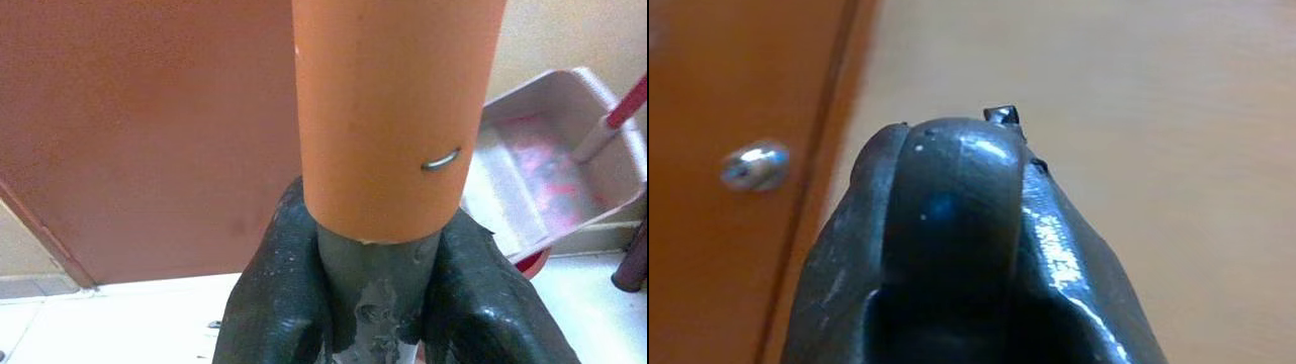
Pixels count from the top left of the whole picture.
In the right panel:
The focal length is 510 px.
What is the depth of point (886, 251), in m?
0.060
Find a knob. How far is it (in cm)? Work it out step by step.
Position in the image: (752, 165)
Opposite edges: (755, 144), (755, 190)
Span in pixels = 190 - 144 = 46 px
Actual span ≈ 5.4 cm
Distance = focal length · actual span / span in pixels = 510 · 5.4 / 46 = 59.9 cm
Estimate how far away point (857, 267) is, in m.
0.062
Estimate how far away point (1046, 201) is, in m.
0.068
